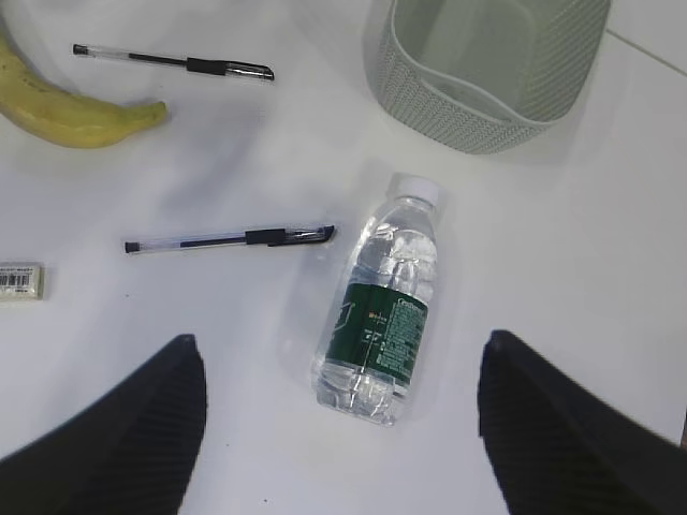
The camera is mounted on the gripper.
[request] Report the 3D vector pointing from the gripper's fingertips to the banana. Axes: x right, y down, z forward. Units: centimeters.
[reply] (-18.8, -10.6, 23.9)
